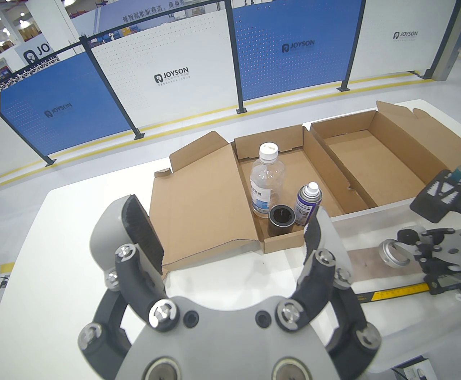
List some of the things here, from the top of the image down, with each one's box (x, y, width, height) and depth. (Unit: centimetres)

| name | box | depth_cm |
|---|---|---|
| open cardboard box | [310, 101, 151, 107] | 46.1 |
| open cardboard box | [149, 125, 218, 145] | 41.4 |
| clear plastic bottle | [250, 142, 35, 76] | 29.9 |
| spray can | [294, 182, 28, 44] | 30.9 |
| black cylindrical container | [268, 205, 27, 32] | 34.3 |
| round metal ring | [378, 239, 33, 29] | 29.6 |
| yellow black level tool | [356, 282, 73, 21] | 27.9 |

